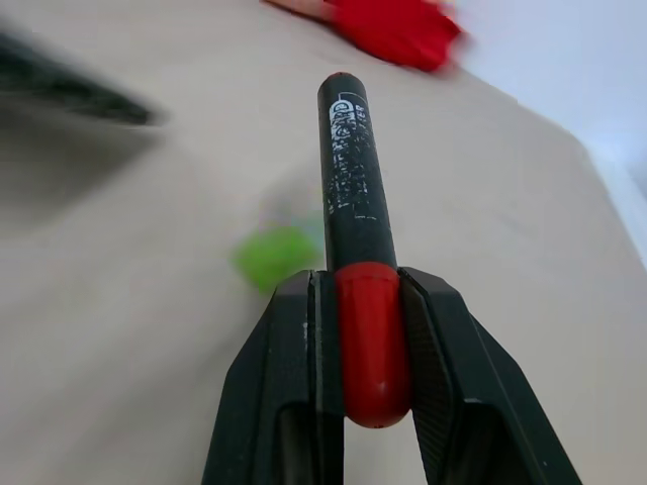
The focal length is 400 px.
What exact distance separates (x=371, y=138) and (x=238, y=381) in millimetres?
92

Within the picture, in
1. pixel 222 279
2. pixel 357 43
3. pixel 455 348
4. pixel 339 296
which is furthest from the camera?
pixel 357 43

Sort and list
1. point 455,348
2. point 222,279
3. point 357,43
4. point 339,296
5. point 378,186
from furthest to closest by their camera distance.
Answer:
1. point 357,43
2. point 222,279
3. point 378,186
4. point 339,296
5. point 455,348

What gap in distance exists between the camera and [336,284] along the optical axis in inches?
3.47

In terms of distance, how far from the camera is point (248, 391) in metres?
0.062

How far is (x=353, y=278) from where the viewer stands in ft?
0.285

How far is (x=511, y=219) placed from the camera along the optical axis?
0.334m

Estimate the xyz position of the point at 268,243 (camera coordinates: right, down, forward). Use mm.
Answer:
(-24, 1, 199)

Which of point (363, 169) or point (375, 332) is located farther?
point (363, 169)

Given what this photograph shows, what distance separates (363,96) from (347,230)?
0.067m

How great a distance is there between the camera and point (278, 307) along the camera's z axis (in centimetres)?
7.3

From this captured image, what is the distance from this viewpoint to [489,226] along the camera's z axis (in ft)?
1.017

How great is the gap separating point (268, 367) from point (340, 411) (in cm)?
1.3

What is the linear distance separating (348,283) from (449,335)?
0.026 metres

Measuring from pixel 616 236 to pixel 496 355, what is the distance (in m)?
0.448

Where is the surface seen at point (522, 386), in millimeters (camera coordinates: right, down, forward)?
(32, 23, 62)

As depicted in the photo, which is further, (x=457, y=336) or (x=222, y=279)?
(x=222, y=279)

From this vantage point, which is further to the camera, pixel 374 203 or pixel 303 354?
pixel 374 203

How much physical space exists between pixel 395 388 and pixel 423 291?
1.9cm

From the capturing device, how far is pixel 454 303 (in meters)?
0.072

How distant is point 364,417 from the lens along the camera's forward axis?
7.1 centimetres

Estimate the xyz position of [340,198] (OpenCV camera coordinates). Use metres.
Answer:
(0.006, -0.012, 0.111)

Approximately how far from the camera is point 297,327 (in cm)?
6.9
